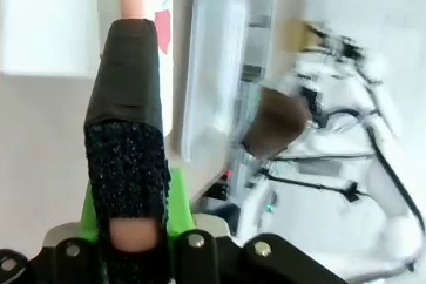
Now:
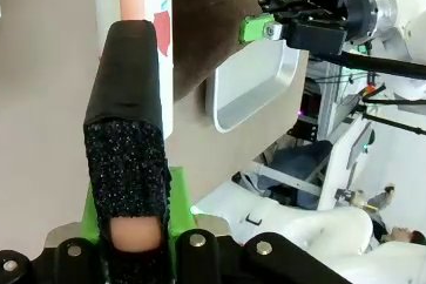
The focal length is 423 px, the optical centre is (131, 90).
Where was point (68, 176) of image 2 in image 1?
hidden
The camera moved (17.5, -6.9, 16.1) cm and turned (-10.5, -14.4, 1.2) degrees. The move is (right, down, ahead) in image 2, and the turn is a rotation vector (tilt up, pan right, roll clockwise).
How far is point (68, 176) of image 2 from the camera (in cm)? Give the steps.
Same point in image 1: hidden, so can't triangulate
Depth by eye ≈ 43.0 cm
